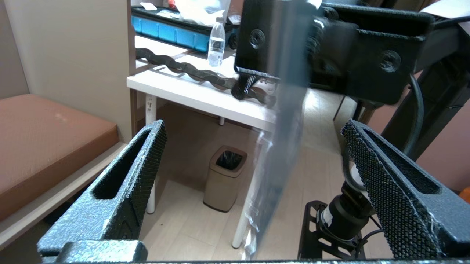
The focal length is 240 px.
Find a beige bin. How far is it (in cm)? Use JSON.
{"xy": [225, 178], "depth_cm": 117.3}
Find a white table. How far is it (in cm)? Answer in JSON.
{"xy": [206, 95], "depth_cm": 80.0}
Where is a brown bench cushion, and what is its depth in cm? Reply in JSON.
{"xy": [47, 136], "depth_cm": 77.1}
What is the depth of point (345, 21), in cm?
13.0
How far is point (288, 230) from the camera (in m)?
1.291
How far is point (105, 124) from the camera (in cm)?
90.1
